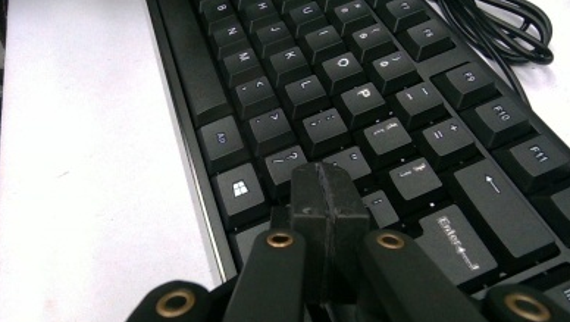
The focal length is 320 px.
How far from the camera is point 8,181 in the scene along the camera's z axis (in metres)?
0.15

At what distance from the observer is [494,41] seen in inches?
5.97

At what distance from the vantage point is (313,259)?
6.9cm

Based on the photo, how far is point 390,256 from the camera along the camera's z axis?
0.198 feet

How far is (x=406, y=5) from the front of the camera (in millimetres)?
147

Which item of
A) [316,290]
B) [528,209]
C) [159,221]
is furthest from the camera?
[159,221]

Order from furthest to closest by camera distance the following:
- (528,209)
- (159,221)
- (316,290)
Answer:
(159,221)
(528,209)
(316,290)

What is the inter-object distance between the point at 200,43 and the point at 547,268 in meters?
0.16

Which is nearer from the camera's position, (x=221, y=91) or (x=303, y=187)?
(x=303, y=187)

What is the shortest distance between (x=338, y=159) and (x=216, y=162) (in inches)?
1.82

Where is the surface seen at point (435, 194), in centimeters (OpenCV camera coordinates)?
(5.1, 1.1, 10.7)

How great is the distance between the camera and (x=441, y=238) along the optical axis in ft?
0.33

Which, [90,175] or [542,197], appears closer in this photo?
[542,197]

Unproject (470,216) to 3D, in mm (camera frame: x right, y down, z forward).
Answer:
(61, 18, 103)

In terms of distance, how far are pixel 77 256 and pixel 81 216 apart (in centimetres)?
1.7

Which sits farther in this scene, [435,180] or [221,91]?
[221,91]

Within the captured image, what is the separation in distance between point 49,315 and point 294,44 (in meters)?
0.15

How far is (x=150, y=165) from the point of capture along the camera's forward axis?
0.476ft

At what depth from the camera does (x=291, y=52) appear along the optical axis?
0.469ft

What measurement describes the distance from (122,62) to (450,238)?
7.16 inches

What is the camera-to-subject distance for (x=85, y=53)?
0.19m

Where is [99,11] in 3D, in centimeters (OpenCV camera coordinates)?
(-11.8, -9.5, 20.3)

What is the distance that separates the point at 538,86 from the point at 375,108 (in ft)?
0.28
